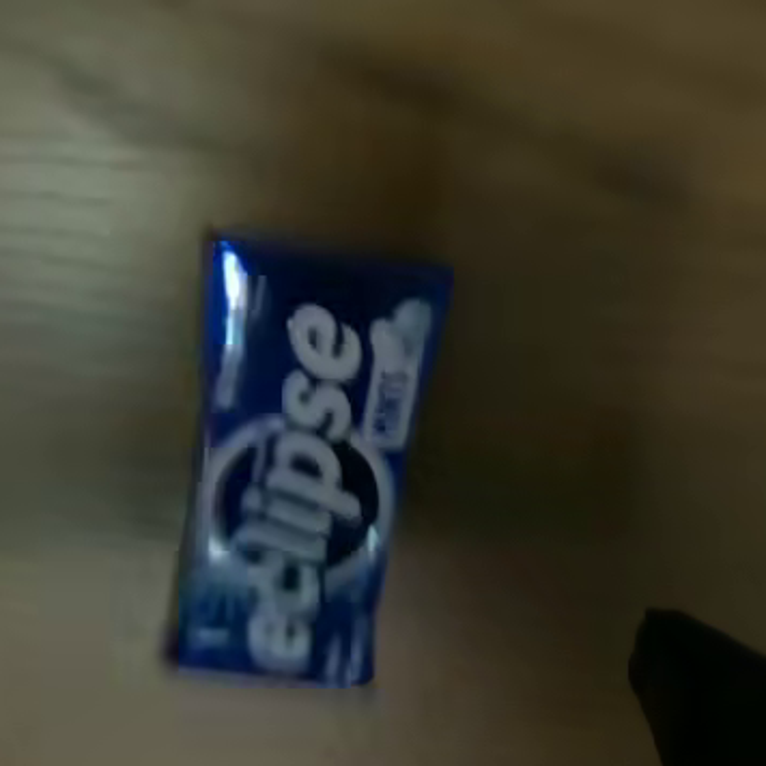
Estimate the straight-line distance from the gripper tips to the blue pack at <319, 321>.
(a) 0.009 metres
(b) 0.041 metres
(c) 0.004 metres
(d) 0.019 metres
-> b
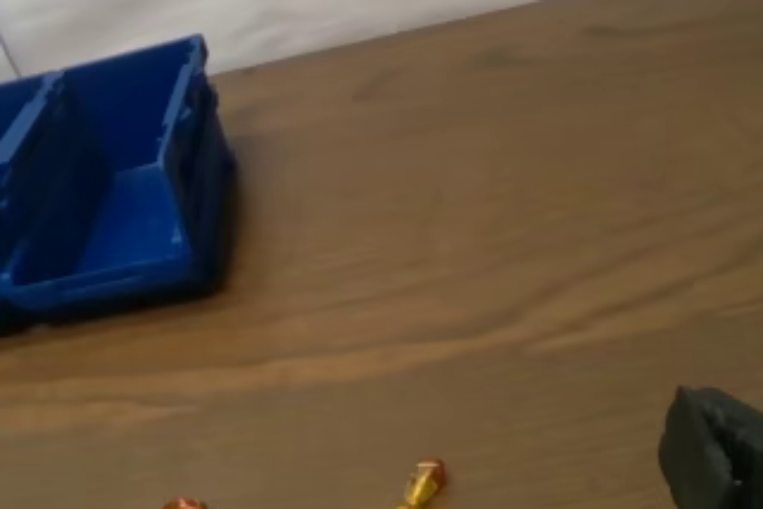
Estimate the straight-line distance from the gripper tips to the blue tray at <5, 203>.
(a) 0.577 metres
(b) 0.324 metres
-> b
